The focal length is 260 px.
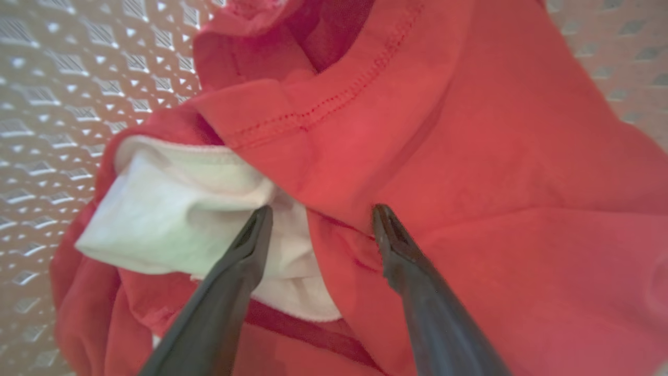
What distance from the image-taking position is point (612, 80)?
0.10m

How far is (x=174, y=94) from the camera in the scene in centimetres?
10.1

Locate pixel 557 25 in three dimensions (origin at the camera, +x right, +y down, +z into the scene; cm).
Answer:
(9.3, -6.4, 10.0)

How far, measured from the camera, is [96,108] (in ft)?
0.28

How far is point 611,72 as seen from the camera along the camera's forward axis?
3.81 inches

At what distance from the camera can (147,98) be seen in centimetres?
9.4

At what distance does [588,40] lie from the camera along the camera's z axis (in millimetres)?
96

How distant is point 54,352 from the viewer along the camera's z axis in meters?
0.10

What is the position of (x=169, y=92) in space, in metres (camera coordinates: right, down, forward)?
(-0.063, -0.035, 0.099)

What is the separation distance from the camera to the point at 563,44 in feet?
0.33

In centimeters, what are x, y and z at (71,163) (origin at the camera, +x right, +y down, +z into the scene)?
(-9.3, -0.6, 8.8)

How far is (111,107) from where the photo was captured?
0.09 metres
